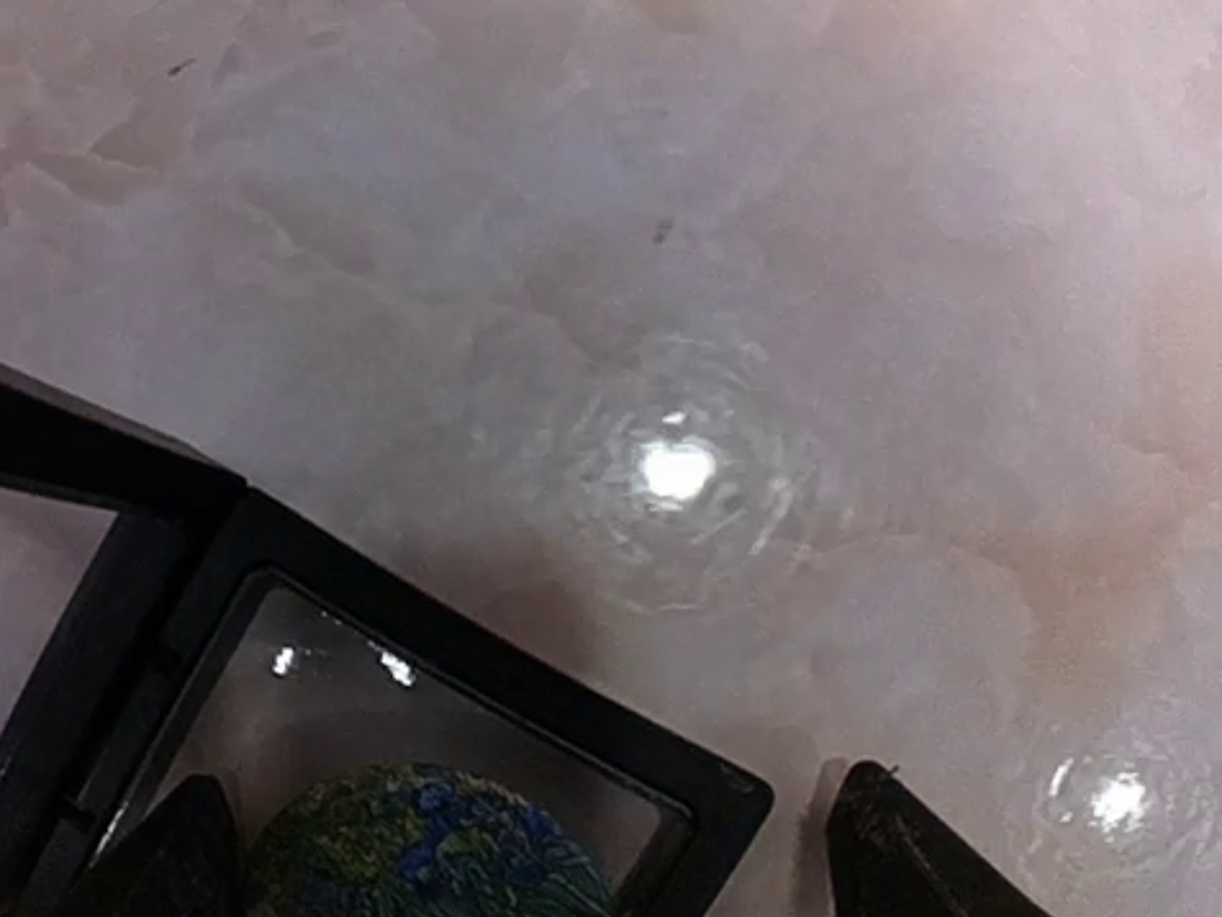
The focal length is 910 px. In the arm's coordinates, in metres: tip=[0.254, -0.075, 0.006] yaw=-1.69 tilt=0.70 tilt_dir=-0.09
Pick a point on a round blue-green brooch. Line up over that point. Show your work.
Round blue-green brooch: at (406, 872)
Where the gripper would land: (531, 820)
Gap right in the image ≈ -0.012 m
Gap up in the image ≈ -0.001 m
Image right, in the arm's axes = (cos(yaw), sin(yaw)) = (cos(-1.69), sin(-1.69)) = (-0.119, -0.993)
Image up, in the arm's axes = (-sin(yaw), cos(yaw)) = (0.993, -0.119)
Move = gap right · image right + gap up · image up = -0.012 · (-0.119, -0.993) + (-0.001) · (0.993, -0.119) = (0.000, 0.012) m
New position = tip + move = (0.254, -0.075) + (0.000, 0.012) = (0.254, -0.063) m
Distance to move = √(0.000² + 0.012²) = 0.012 m
Already lined up (within 0.02 m)? 0.012 < 0.02, so yes
